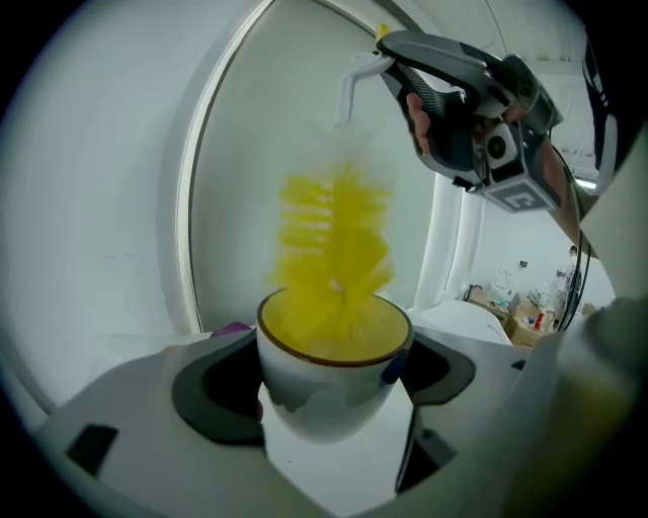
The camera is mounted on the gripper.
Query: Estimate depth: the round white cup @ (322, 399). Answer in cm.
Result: 5.0 cm
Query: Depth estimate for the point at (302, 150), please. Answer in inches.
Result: 16.8 in
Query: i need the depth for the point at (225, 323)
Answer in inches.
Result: 16.7 in
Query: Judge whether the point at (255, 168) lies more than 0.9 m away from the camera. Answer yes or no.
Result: No
